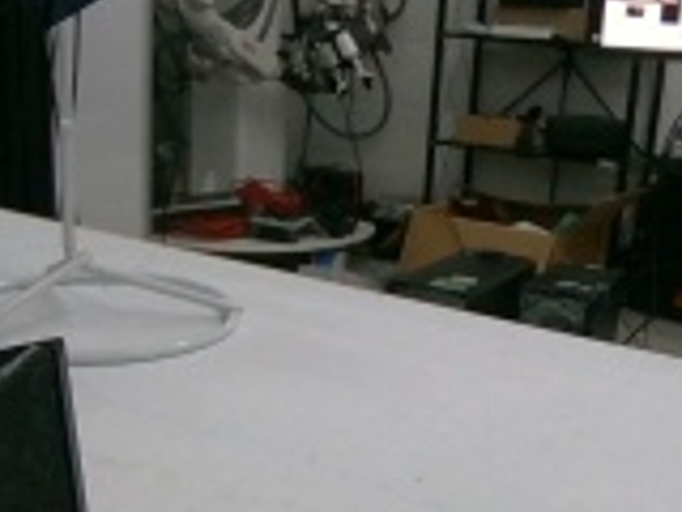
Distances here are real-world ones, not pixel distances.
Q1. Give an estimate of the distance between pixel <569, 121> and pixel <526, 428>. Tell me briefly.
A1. Looks like 9.4 ft.

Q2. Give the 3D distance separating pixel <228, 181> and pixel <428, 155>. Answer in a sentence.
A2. It's about 2.4 ft.

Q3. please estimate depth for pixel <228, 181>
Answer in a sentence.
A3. I'd say 10.9 ft.

